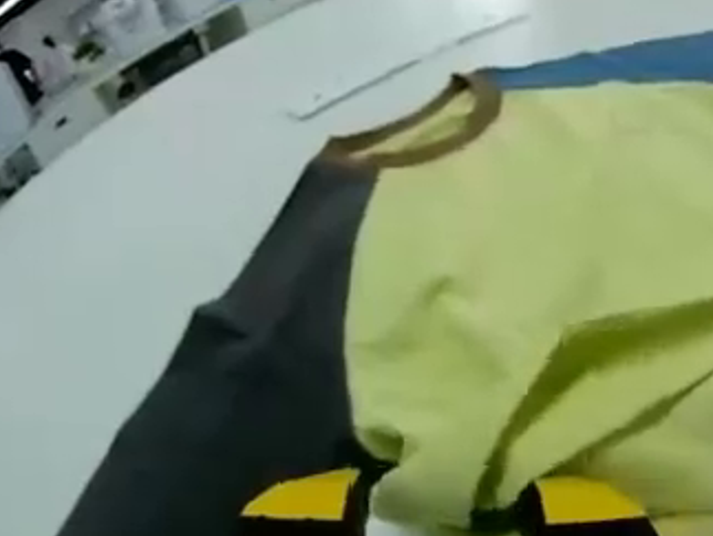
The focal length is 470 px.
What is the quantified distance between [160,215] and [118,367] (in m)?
0.161

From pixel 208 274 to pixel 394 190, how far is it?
12.4 cm

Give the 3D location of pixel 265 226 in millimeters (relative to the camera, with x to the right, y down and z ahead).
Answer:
(-58, -27, 296)

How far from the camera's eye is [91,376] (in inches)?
10.08

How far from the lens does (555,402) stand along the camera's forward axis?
0.137m

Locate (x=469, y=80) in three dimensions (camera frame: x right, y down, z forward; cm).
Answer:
(8.3, -14.7, 33.7)

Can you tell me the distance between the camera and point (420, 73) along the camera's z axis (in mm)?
397

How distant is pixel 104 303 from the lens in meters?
0.310

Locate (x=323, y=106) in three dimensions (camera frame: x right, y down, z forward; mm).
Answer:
(-34, -146, 411)

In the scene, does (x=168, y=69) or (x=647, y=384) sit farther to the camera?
(x=168, y=69)

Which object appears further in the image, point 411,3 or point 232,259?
point 411,3

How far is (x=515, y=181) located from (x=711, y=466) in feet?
0.568

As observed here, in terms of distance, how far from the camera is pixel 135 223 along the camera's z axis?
38.2cm

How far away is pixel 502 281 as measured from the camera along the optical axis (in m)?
0.191

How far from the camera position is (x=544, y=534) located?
0.077m

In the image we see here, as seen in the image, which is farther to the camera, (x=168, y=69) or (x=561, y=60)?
(x=168, y=69)

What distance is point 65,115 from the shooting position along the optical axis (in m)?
1.778

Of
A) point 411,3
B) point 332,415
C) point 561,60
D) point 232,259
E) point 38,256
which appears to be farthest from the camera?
point 411,3

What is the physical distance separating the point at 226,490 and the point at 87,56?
17.598 feet

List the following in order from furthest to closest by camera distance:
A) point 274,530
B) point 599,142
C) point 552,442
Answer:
point 599,142 → point 552,442 → point 274,530

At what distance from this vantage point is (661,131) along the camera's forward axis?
0.740 feet

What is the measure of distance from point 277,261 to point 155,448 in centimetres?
11.9

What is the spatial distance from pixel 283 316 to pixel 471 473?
0.127m
